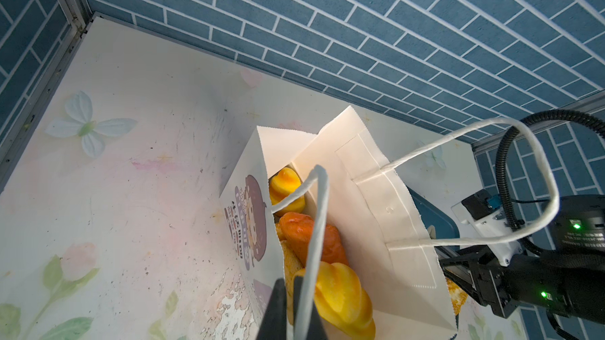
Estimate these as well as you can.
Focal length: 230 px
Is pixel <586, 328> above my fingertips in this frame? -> no
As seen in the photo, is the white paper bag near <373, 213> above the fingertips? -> yes
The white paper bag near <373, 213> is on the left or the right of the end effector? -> right
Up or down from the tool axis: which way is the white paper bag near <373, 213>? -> down
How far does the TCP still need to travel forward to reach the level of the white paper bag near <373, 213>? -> 13.3cm
